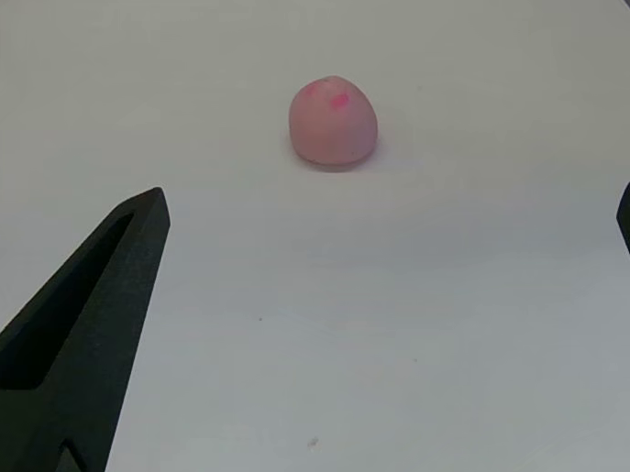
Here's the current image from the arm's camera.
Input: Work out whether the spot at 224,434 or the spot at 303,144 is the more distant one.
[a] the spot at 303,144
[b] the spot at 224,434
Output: [a] the spot at 303,144
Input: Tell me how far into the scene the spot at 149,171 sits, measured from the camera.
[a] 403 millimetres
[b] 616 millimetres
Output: [a] 403 millimetres
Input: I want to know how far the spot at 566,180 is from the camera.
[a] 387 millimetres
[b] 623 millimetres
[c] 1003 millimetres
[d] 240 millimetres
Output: [a] 387 millimetres
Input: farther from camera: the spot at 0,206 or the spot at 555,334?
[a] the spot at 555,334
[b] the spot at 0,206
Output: [b] the spot at 0,206
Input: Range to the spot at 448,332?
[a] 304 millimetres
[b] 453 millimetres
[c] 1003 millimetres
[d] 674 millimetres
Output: [a] 304 millimetres
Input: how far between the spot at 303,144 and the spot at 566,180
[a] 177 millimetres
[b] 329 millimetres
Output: [a] 177 millimetres
